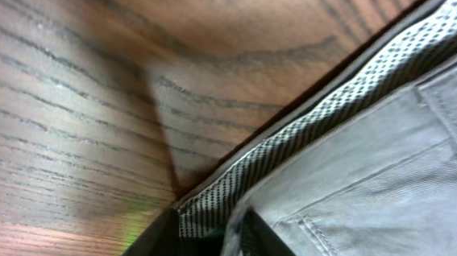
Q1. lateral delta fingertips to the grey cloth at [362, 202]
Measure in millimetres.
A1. 60 millimeters right or so.

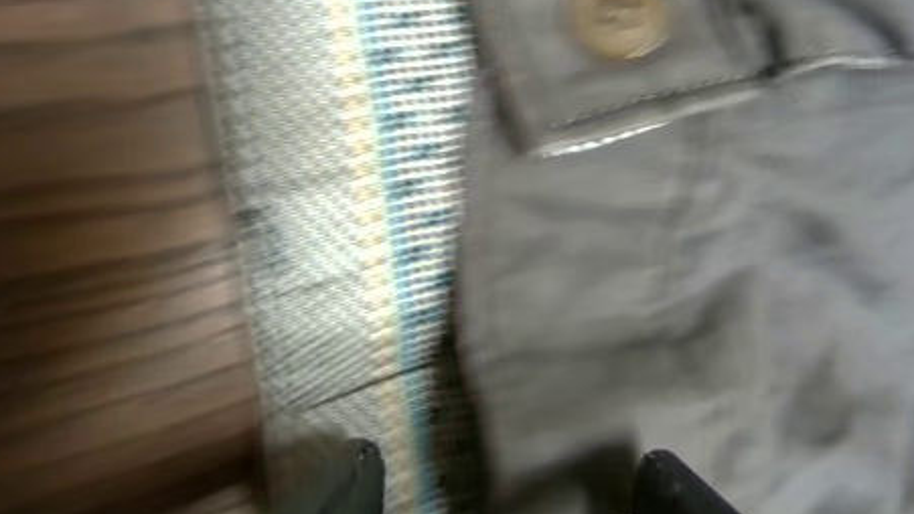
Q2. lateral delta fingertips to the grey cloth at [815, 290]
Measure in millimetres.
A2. 65 millimeters right or so.

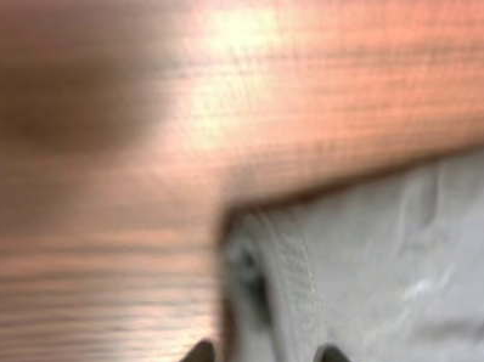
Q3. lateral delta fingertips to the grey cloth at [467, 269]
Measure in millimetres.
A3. 104 millimeters right or so.

